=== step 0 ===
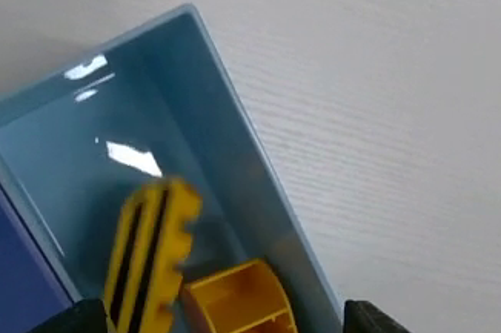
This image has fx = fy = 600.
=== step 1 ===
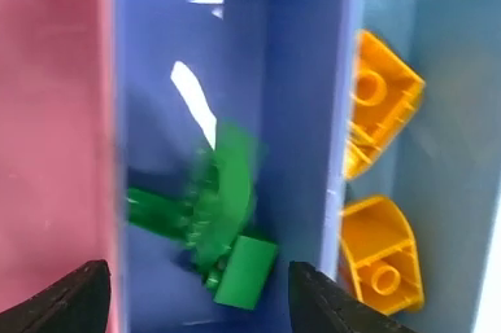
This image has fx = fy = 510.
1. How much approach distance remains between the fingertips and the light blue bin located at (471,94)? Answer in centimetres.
8.7 centimeters
